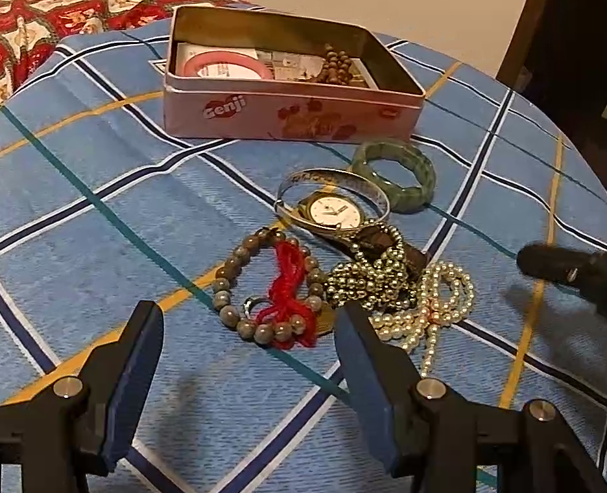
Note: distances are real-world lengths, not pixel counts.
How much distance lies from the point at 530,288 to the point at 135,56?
1.186ft

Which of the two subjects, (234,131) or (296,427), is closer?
(296,427)

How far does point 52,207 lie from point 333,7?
137.6 cm

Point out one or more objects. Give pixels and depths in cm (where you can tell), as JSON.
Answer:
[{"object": "gold bead chain", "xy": [366, 276]}, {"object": "pearl necklace", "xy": [441, 299]}, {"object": "red tassel", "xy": [288, 289], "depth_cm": 19.0}, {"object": "blue plaid tablecloth", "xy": [87, 176], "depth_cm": 20.7}, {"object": "open pink tin", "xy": [295, 114], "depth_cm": 26.7}, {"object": "watch", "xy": [331, 212], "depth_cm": 23.0}]

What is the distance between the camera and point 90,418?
68 mm

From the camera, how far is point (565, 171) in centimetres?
33.6

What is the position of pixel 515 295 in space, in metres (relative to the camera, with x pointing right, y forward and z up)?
(0.135, 0.227, -0.033)

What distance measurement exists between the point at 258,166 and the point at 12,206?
155mm

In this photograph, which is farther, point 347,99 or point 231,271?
point 347,99

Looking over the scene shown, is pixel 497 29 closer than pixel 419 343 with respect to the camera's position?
No

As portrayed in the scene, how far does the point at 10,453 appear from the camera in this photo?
0.059 metres

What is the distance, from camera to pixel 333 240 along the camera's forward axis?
224 mm

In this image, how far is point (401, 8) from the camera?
1.153m

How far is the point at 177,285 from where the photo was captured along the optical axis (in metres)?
0.181

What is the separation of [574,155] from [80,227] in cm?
46.9

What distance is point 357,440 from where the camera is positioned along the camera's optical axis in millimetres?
150

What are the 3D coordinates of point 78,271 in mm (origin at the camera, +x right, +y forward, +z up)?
(-105, 167, -14)

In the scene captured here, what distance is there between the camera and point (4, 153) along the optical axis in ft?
0.656
